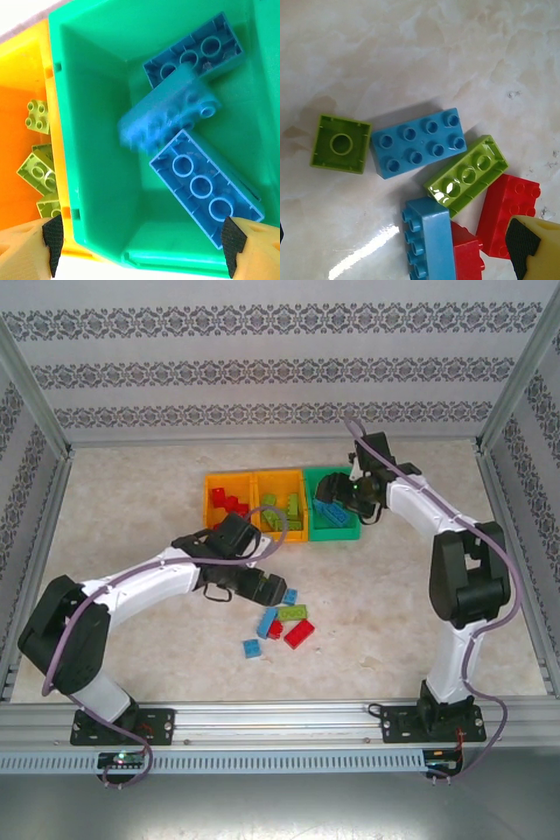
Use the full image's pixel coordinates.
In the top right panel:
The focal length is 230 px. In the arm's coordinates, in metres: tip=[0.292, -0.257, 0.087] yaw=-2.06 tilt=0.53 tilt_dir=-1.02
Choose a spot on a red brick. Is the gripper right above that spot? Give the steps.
Red brick: at (509, 210)
Going straight down, the gripper lands at: (363, 189)
Offset right in the image ≈ 0.107 m
Offset up in the image ≈ -0.016 m
Image right, in the arm's axes = (cos(yaw), sin(yaw)) = (cos(-2.06), sin(-2.06)) = (-0.470, -0.883)
Image up, in the arm's axes = (-sin(yaw), cos(yaw)) = (0.883, -0.470)
Move = offset right * image right + offset up * image up = 0.107 * (-0.470, -0.883) + (-0.016) * (0.883, -0.470) = (-0.064, -0.087) m
Target = tip + move = (0.292, -0.257) + (-0.064, -0.087) = (0.228, -0.344) m
Distance to move = sqrt((-0.064)^2 + (-0.087)^2) = 0.108 m
Lined up (within 0.02 m)? 0.108 >= 0.02, so no
